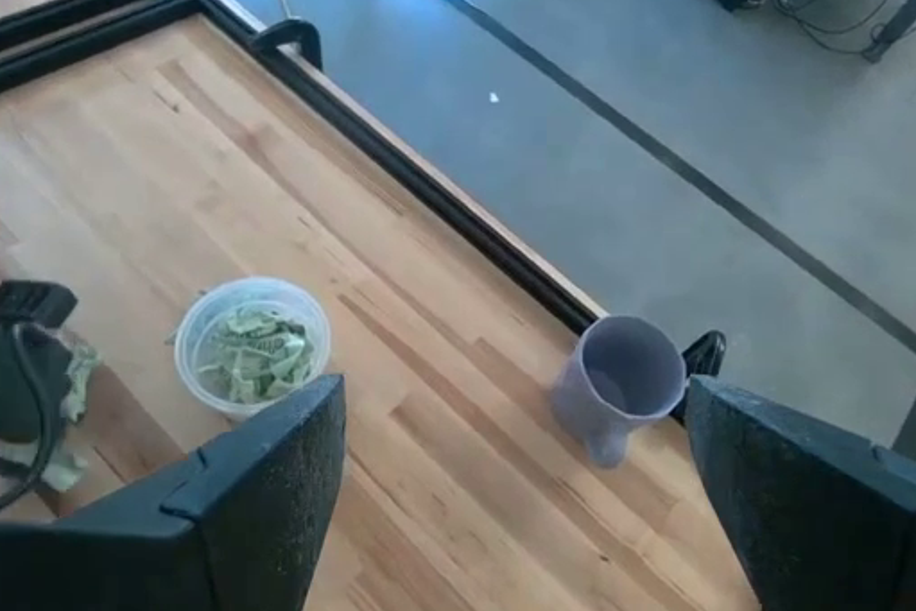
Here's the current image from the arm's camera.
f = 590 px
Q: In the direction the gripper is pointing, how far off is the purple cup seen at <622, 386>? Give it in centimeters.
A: around 34.9 centimeters
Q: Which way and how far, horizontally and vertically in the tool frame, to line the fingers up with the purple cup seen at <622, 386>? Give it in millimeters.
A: right: 120 millimeters, then down: 193 millimeters
